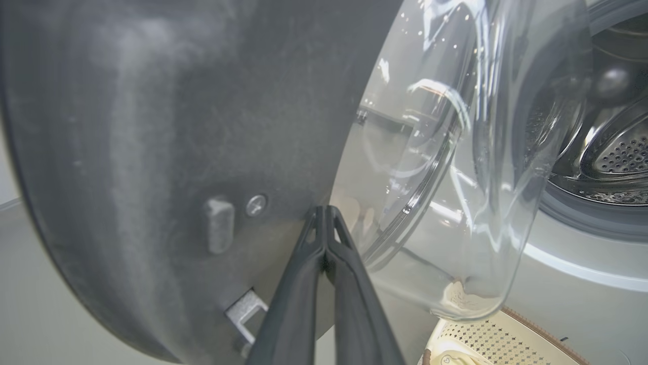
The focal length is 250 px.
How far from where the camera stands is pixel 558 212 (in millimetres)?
386

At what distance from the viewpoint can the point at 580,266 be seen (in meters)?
0.391

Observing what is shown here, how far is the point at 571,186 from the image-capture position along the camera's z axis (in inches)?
15.00

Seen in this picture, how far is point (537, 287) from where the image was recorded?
17.26 inches

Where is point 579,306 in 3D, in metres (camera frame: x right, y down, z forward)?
(0.436, 0.221, 0.399)

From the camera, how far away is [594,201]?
0.367m

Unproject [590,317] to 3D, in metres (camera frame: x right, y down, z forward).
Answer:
(0.452, 0.238, 0.394)

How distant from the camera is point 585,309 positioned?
0.395 meters

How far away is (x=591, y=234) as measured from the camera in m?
0.366

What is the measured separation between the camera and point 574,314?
1.345 feet

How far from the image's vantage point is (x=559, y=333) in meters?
0.441
